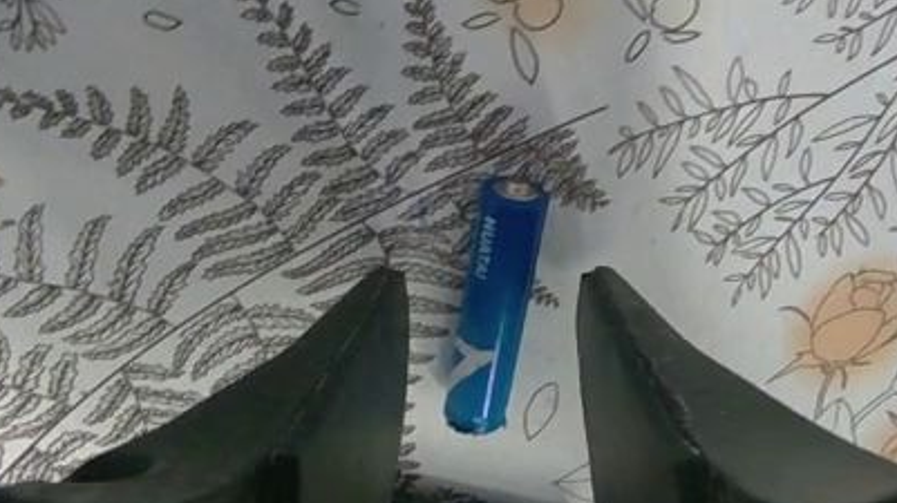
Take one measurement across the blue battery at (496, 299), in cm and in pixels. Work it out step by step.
Actual span ≈ 4.2 cm
Edge pixels: (474, 432), (517, 178)
Apparent span = √((517 - 474)² + (432 - 178)²) = 258 px
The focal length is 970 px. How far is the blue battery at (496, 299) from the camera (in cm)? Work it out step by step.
Depth = focal length · actual span / apparent span = 970 · 4.2 / 258 = 15.8 cm
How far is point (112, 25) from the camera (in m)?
0.135
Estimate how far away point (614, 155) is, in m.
0.148
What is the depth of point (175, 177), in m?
0.145
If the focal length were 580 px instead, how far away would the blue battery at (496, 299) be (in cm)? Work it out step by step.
Depth = focal length · actual span / apparent span = 580 · 4.2 / 258 = 9.4 cm
